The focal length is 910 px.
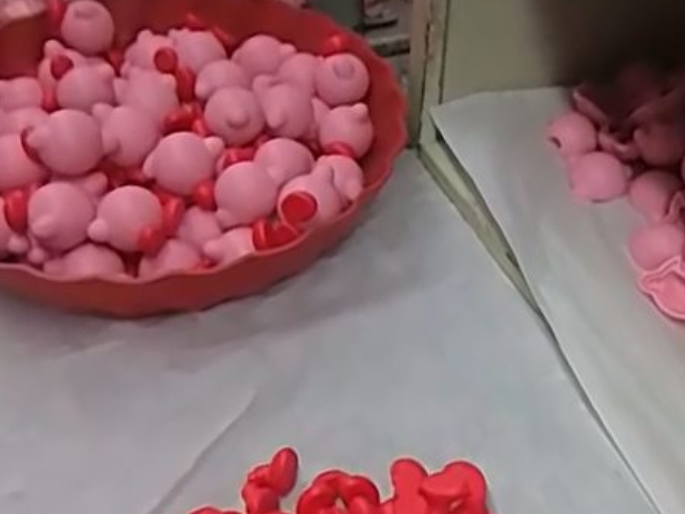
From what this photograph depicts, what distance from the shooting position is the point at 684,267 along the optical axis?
1.324 feet

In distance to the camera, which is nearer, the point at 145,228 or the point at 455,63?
the point at 145,228

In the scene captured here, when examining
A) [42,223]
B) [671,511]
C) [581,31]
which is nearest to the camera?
[671,511]

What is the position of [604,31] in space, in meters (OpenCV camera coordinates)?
(0.144, -0.123, 0.497)

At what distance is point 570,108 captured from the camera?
486 millimetres

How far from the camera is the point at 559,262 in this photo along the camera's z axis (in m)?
0.423

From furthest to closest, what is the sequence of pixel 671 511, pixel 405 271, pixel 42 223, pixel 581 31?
pixel 581 31, pixel 405 271, pixel 42 223, pixel 671 511

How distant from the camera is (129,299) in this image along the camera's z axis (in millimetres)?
391

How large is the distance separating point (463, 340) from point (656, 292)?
8.8 cm

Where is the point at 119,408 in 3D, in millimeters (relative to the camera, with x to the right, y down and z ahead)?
(-92, 63, 379)

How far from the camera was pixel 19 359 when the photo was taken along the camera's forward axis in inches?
15.80

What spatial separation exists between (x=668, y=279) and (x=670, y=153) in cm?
8.5

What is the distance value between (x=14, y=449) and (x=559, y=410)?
224 millimetres

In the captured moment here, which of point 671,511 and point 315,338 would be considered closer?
point 671,511

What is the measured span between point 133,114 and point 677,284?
262 mm

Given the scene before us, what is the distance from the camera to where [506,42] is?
0.483m

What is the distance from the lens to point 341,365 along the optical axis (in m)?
0.397

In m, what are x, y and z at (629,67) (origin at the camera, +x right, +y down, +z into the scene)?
(0.160, -0.105, 0.507)

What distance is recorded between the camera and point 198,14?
538 millimetres

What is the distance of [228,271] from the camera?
391 mm

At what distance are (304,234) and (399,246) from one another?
0.077 meters

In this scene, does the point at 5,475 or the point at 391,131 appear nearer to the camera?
the point at 5,475

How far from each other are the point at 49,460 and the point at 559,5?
0.338 metres
